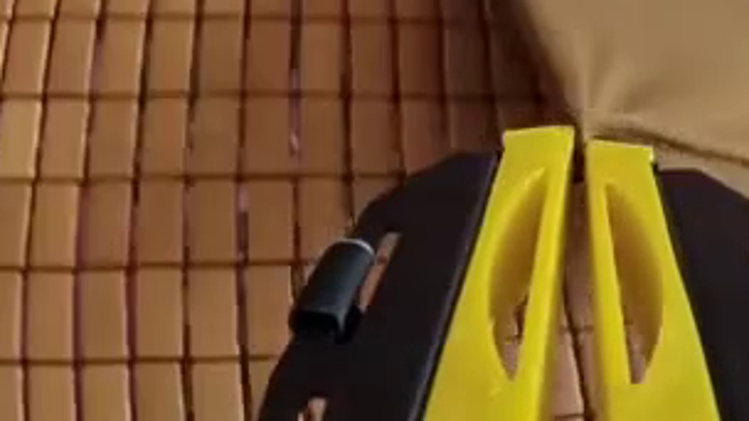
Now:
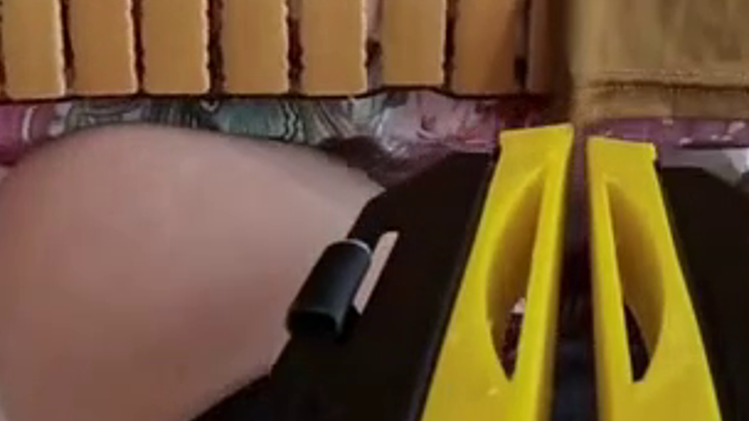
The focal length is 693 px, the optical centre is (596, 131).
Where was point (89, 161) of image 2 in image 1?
out of view
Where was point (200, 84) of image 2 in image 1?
out of view
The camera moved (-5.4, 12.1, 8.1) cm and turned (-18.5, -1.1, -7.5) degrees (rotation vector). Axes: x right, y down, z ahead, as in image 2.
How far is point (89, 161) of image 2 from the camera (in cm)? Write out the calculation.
In image 1: out of view, so can't triangulate
Depth ≈ 18.7 cm
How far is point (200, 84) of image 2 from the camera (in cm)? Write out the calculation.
In image 1: out of view, so can't triangulate
Depth ≈ 19.1 cm
